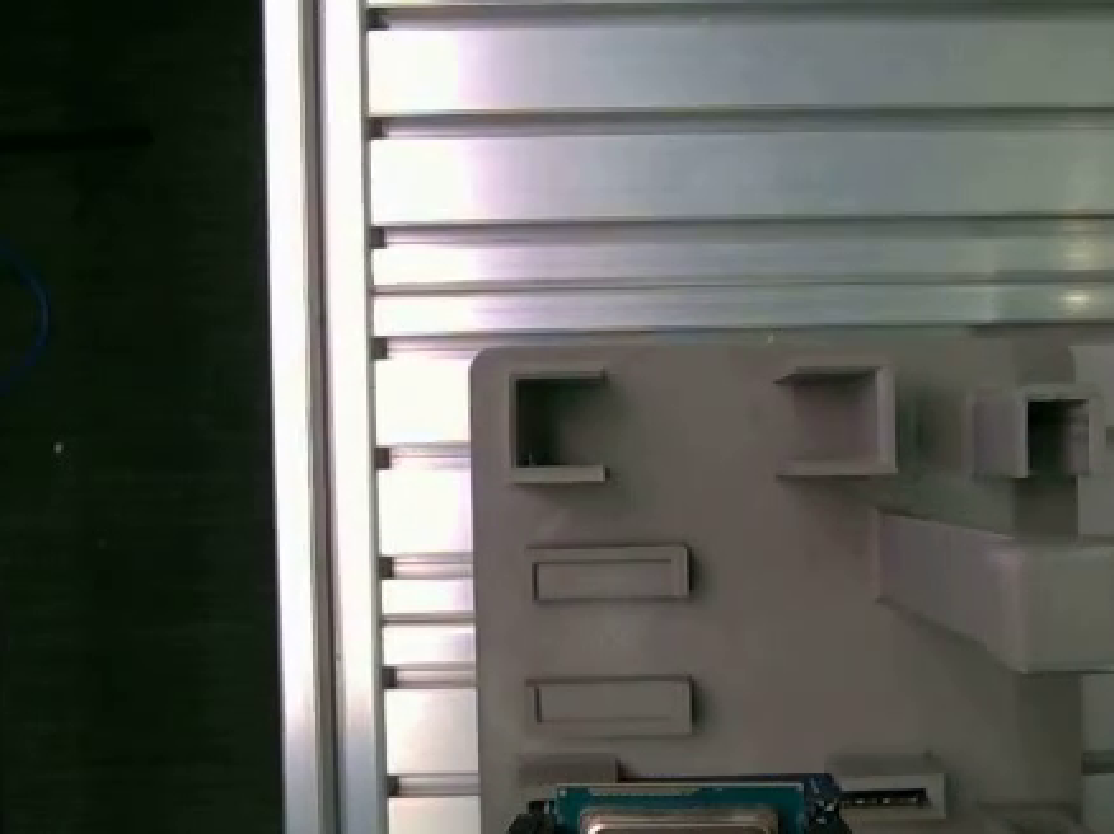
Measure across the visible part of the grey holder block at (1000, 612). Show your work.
Real size: about 2.7 cm
Endpoints: (994, 655), (1011, 537)
Size in pixels = sqrt((1011 - 994)^2 + (655 - 537)^2) = 119 px
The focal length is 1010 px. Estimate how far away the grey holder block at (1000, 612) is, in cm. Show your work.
Distance from the camera = focal length * real size / size in pixels = 1010 * 2.7 / 119 = 22.9 cm
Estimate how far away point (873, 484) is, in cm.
36.0
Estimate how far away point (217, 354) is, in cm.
120.3
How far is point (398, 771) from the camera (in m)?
0.37
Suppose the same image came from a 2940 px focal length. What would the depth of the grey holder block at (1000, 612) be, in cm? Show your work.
Distance from the camera = focal length * real size / size in pixels = 2940 * 2.7 / 119 = 66.7 cm
